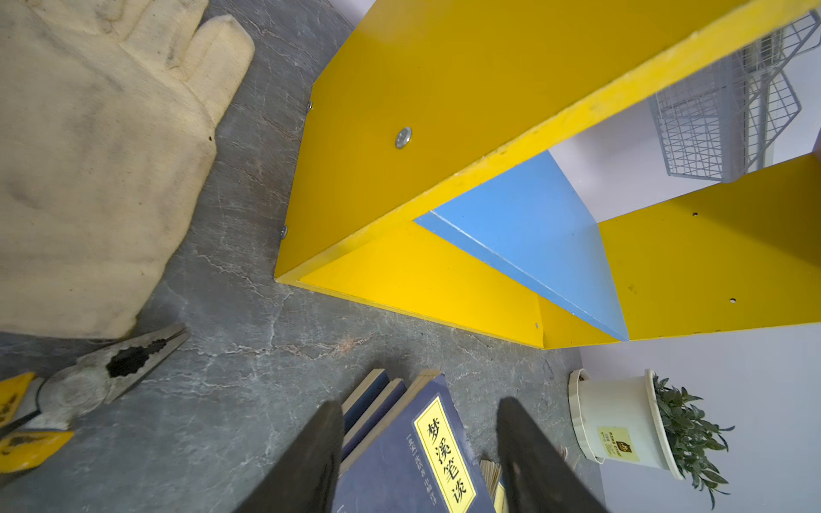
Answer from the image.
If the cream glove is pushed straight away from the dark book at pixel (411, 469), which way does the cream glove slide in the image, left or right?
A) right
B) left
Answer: B
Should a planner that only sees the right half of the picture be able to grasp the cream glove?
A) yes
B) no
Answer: B
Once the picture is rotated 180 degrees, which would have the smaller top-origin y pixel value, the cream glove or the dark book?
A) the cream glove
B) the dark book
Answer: B
